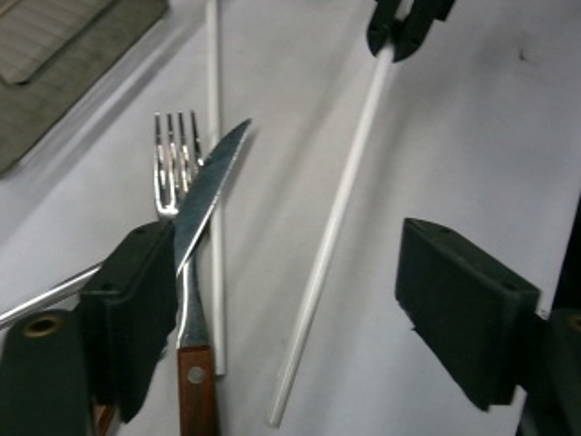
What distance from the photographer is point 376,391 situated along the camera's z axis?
0.152 meters

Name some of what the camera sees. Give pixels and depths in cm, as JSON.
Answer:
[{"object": "wooden-handled steel knife", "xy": [202, 209], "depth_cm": 17.3}, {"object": "fork", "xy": [175, 155], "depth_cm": 19.2}]

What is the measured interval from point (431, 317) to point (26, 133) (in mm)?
193

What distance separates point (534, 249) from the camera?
181 millimetres

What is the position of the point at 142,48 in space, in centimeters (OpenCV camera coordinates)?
(-8.7, -10.0, 22.4)

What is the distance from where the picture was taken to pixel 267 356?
0.506ft

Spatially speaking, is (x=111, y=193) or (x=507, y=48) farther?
(x=507, y=48)

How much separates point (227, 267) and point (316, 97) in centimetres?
10.6

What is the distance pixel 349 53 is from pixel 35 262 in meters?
0.197

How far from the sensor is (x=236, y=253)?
172 mm

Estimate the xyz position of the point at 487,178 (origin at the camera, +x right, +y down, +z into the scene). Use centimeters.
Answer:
(9.3, -1.9, 19.7)

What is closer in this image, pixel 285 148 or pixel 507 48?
pixel 285 148

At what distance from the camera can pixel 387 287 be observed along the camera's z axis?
169 mm

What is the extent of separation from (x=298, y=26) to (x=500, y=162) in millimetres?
136

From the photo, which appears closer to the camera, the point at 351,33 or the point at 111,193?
the point at 111,193

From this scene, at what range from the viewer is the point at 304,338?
0.519 feet

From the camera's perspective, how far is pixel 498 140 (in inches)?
8.16

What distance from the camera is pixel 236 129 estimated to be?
193mm
